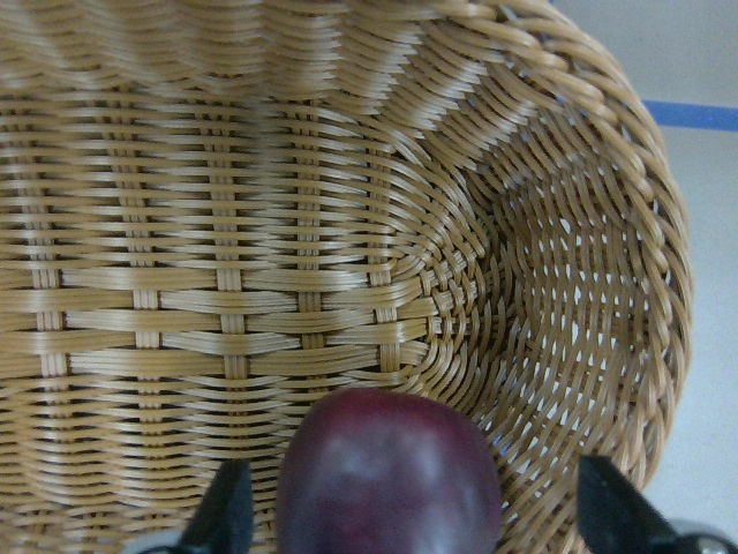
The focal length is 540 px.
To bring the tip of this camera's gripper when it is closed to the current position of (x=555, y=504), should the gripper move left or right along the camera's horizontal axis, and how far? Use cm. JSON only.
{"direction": "right", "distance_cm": 5.7}

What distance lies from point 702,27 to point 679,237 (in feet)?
0.382

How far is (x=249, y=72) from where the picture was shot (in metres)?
0.185

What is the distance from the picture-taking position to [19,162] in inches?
7.43

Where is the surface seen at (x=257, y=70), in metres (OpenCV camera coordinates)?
(-0.039, -0.071, 0.184)

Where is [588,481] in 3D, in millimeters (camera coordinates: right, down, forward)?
(56, 52, 137)

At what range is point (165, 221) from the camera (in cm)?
20.1

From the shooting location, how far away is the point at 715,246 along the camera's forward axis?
9.66 inches

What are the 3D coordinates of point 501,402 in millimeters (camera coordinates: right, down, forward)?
(56, 54, 232)

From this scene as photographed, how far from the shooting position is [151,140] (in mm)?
196

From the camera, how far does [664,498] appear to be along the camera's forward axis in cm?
27.3

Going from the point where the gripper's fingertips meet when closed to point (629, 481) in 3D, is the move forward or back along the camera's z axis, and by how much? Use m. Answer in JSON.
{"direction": "back", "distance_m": 0.033}

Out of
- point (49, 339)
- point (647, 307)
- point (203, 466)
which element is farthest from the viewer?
point (203, 466)

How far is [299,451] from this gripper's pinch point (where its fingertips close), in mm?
48

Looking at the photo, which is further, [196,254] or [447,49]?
[196,254]

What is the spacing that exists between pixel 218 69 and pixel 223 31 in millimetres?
20

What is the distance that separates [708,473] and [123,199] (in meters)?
0.303

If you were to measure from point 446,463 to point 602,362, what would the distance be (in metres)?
0.069

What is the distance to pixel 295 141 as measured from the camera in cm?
20.3

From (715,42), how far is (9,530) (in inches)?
13.60

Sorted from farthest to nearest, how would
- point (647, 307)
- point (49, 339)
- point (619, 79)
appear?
point (49, 339) → point (647, 307) → point (619, 79)

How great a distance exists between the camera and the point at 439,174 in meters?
0.218

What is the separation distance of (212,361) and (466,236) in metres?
0.115

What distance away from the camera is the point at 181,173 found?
197 millimetres

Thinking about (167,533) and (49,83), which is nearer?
(49,83)

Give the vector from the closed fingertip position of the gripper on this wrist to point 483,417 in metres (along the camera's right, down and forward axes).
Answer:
(0.037, 0.004, 0.075)

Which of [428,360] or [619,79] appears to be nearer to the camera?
[619,79]
